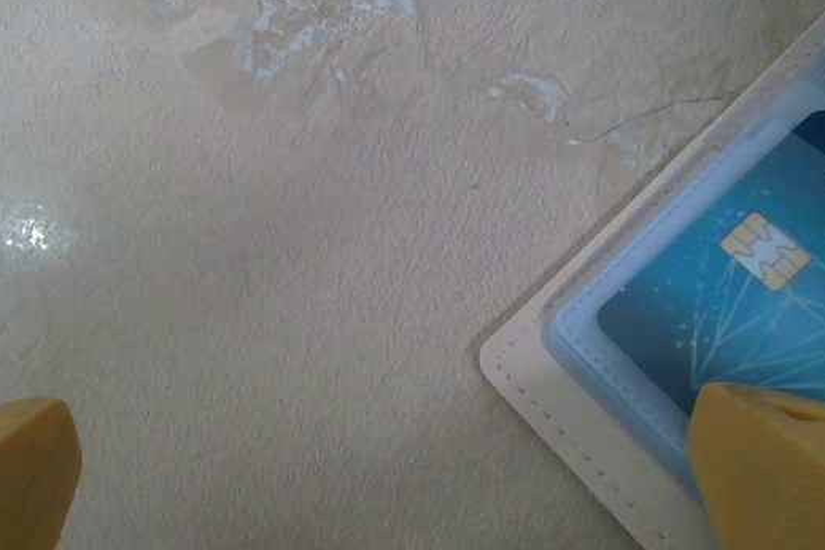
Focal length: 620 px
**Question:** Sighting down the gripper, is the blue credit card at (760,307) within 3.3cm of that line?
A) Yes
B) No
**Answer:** B)

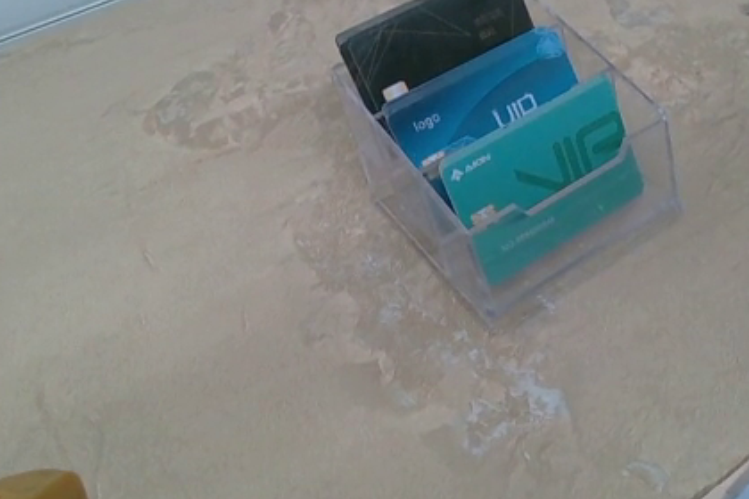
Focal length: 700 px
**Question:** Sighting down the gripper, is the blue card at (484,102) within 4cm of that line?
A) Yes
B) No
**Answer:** A)

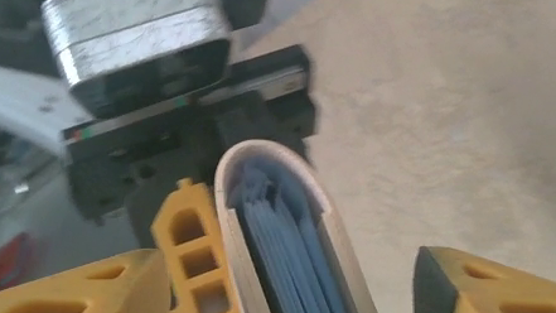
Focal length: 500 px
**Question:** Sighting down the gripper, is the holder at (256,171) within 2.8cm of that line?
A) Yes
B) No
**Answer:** A)

